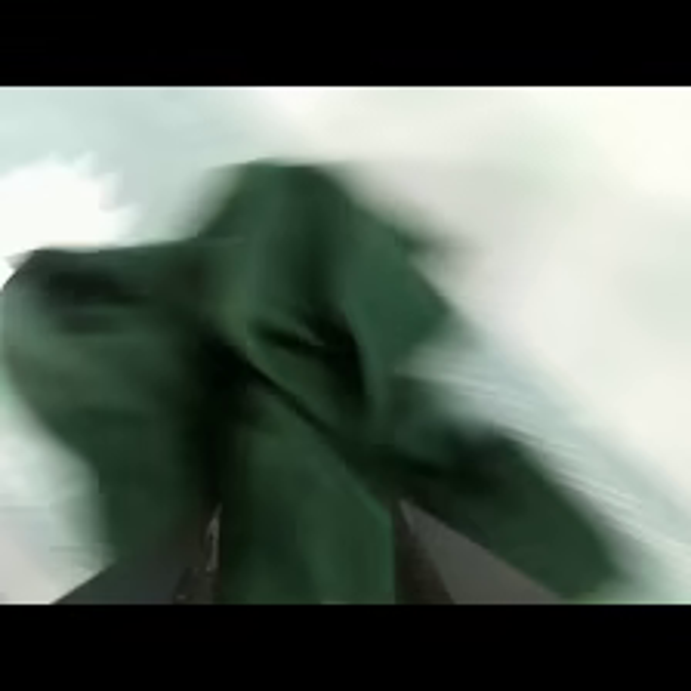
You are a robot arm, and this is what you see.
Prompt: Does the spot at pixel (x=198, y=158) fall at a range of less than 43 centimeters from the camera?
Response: yes

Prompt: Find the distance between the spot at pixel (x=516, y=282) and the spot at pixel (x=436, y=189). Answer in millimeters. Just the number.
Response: 51

